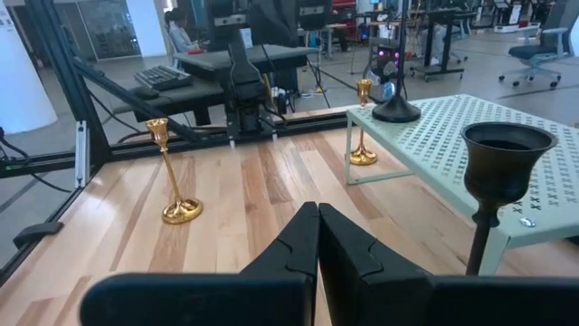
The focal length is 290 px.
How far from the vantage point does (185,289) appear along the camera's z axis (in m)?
0.04

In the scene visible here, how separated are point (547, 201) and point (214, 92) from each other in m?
0.94

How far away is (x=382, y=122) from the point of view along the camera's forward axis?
0.41 meters

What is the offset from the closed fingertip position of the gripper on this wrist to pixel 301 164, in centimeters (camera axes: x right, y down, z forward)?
(1.4, -1.9, 50.6)

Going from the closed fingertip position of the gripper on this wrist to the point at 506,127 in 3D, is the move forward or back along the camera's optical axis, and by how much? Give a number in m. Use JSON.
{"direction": "forward", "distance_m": 0.020}

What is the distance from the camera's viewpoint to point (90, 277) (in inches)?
14.98

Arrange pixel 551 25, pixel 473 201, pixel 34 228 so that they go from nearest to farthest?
pixel 473 201 < pixel 34 228 < pixel 551 25

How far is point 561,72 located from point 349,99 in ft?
9.45

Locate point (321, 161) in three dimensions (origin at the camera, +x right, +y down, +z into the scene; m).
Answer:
(0.067, -0.006, 0.616)

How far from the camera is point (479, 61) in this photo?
4893 millimetres

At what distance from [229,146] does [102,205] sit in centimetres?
29.7

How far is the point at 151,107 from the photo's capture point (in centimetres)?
67.7

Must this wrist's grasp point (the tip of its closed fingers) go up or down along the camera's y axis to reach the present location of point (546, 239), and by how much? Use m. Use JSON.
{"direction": "down", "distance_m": 0.035}

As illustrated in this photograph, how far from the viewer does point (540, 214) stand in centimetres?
21.9

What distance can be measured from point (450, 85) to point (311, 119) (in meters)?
3.76

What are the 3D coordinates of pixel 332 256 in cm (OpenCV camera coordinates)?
(1.1, 2.4, 7.8)

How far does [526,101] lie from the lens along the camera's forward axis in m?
3.18

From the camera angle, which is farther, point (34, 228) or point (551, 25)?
point (551, 25)

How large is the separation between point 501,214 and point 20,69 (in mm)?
4747

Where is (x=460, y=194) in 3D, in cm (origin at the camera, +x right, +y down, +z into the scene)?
(14.4, 2.5, 24.8)

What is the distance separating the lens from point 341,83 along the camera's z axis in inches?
170.45

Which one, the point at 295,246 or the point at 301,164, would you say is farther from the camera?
the point at 301,164

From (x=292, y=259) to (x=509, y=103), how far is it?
3.97 metres

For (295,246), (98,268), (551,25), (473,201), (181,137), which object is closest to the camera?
(295,246)

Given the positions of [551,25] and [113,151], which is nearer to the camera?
[113,151]

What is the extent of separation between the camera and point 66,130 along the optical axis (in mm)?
3482

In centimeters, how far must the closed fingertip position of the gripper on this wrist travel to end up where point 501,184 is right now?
7.8
